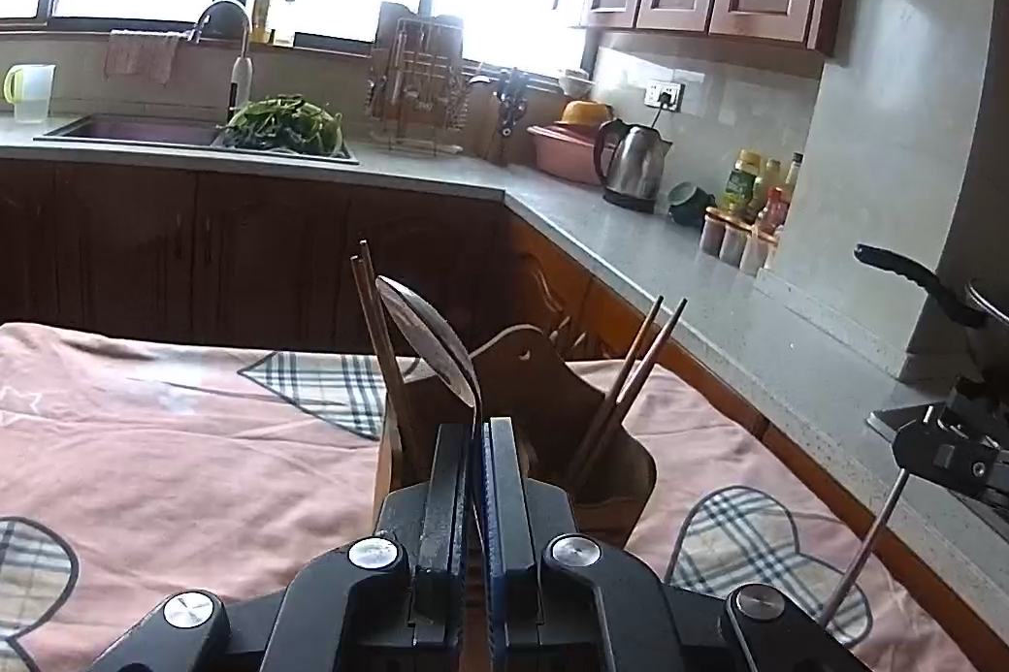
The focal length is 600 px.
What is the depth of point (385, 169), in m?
1.398
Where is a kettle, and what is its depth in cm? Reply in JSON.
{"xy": [629, 153], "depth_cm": 151.6}
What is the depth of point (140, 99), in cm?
153.9
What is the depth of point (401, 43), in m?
1.577
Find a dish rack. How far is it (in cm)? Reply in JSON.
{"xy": [418, 87], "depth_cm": 163.0}
